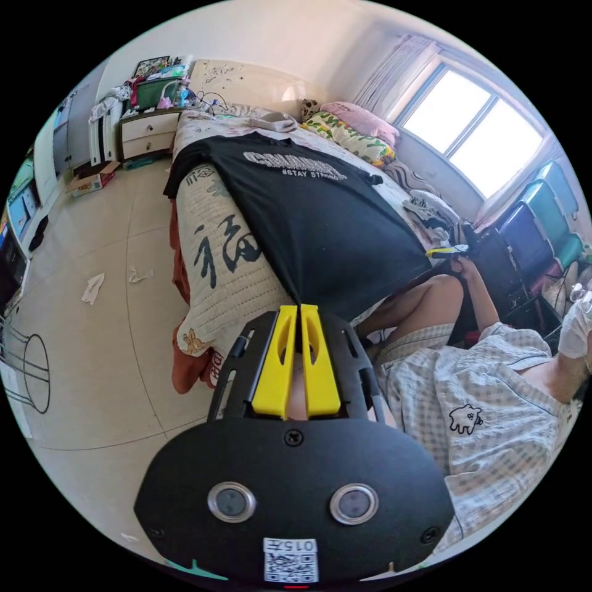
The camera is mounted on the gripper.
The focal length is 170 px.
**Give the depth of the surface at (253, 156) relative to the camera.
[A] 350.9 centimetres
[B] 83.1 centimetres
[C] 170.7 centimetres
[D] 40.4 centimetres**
[D] 40.4 centimetres

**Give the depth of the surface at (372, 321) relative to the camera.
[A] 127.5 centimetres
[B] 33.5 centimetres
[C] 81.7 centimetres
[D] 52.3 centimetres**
[C] 81.7 centimetres

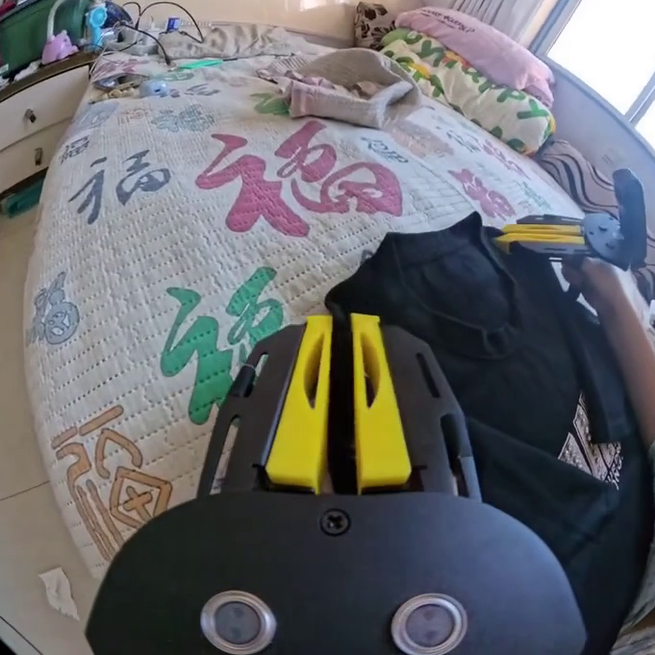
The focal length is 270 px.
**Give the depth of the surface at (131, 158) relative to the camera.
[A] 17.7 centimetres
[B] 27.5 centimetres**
[B] 27.5 centimetres

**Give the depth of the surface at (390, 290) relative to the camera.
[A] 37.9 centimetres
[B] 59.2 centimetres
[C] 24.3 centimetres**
[C] 24.3 centimetres

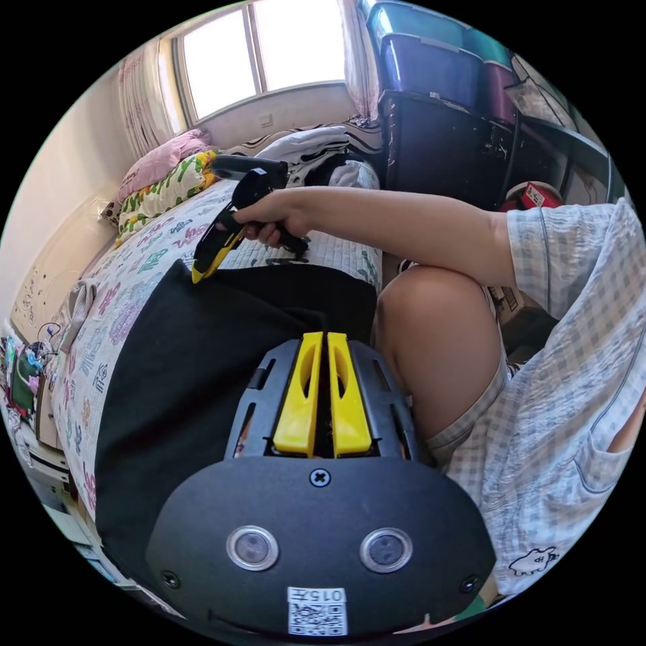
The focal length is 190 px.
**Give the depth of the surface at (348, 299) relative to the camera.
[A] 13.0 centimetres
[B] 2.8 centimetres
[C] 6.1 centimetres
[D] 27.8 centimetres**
[D] 27.8 centimetres

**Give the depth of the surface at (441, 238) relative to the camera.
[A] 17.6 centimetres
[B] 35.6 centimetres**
[A] 17.6 centimetres

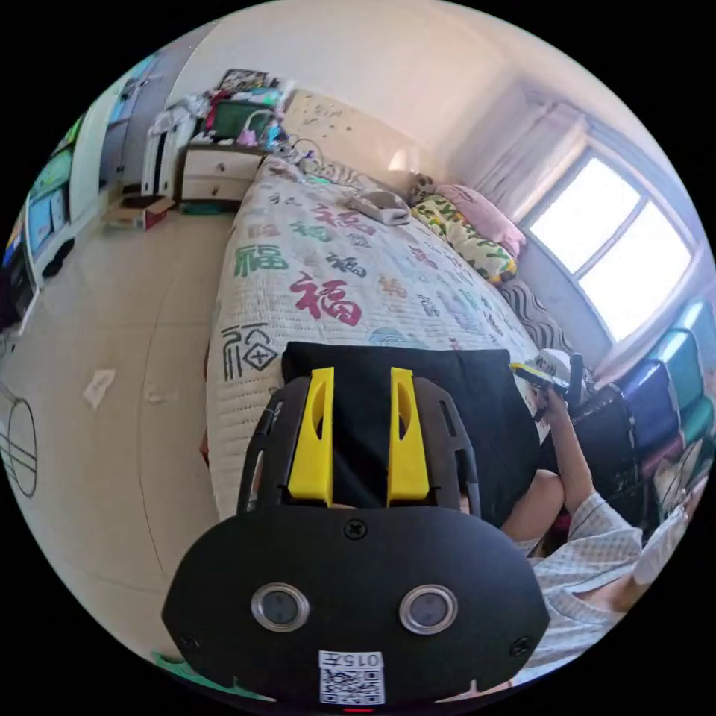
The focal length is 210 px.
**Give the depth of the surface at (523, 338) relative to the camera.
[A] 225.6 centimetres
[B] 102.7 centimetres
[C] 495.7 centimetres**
[B] 102.7 centimetres

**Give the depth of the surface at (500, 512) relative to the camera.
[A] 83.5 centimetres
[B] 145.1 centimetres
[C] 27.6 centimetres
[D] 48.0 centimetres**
[C] 27.6 centimetres

